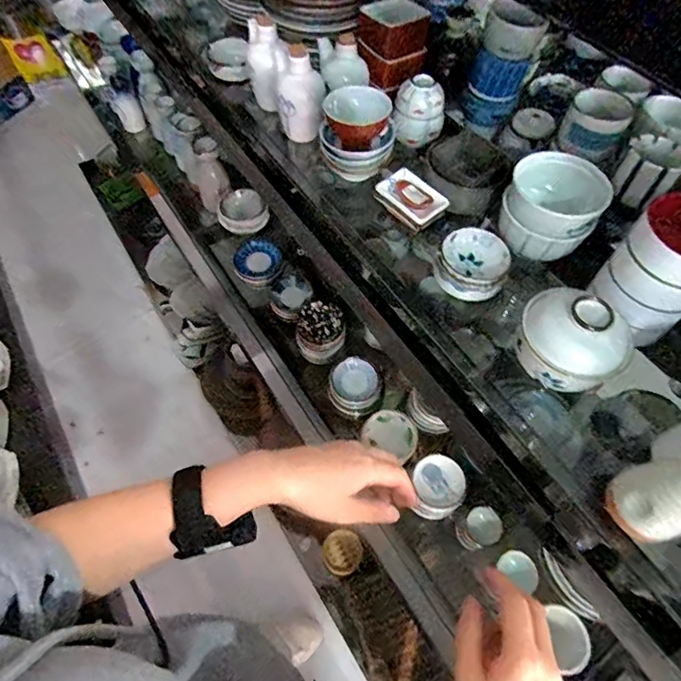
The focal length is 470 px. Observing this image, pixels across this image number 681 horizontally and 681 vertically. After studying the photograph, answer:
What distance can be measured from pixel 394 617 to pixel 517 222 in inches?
34.50

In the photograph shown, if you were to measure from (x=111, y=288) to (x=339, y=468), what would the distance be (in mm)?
1588

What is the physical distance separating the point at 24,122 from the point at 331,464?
8.829ft

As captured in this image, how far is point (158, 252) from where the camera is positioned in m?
1.547

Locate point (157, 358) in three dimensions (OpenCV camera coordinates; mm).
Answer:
(-670, 67, 1729)

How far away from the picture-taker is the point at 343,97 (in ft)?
2.034

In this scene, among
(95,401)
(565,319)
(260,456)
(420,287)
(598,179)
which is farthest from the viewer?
(95,401)

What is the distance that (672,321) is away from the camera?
1.610 ft

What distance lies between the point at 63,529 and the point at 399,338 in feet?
2.035

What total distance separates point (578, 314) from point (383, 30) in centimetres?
47.9

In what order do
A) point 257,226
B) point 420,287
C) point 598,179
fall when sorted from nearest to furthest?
1. point 598,179
2. point 420,287
3. point 257,226

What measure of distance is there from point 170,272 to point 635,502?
1439 mm

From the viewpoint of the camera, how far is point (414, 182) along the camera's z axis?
60.8cm

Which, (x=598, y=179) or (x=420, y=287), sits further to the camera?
(x=420, y=287)

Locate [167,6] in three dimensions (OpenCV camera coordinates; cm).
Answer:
(-42.0, -81.1, 114.3)

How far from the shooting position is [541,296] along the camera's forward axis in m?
0.480

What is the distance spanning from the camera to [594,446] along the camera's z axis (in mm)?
801

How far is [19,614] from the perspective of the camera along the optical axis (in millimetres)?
244

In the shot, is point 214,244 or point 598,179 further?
point 214,244

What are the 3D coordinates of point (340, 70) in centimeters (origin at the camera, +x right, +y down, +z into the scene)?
(-0.1, -38.3, 66.9)

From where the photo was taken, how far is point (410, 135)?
0.678 m

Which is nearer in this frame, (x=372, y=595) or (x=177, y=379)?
(x=372, y=595)

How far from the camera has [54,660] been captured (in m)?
0.225
